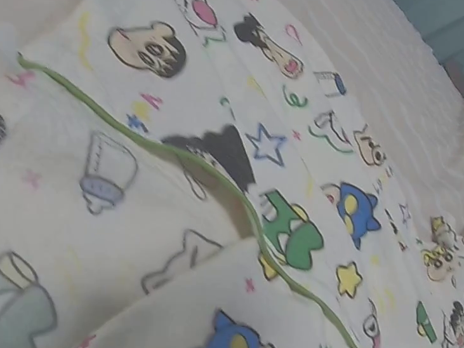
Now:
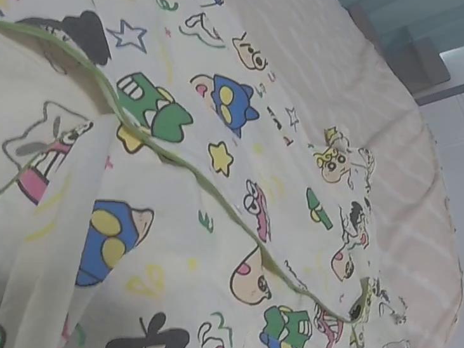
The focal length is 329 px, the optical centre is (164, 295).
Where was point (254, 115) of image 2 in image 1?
[376, 226]
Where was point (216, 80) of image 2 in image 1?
[342, 189]
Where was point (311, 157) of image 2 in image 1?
[420, 257]
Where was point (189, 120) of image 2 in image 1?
[319, 243]
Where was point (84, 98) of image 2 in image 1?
[225, 220]
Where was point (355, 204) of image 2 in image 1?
[456, 304]
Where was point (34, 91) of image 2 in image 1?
[175, 218]
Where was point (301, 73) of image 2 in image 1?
[411, 156]
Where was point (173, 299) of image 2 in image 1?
out of view
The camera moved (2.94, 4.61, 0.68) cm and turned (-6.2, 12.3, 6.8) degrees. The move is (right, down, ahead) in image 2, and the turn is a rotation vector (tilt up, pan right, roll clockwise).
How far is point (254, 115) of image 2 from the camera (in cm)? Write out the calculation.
Match in image 1: (376, 226)
Lens distortion: too large to triangulate
Estimated depth ≈ 23.6 cm
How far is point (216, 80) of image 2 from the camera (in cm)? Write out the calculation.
Match in image 1: (342, 189)
Lens distortion: too large to triangulate
Estimated depth ≈ 21.7 cm
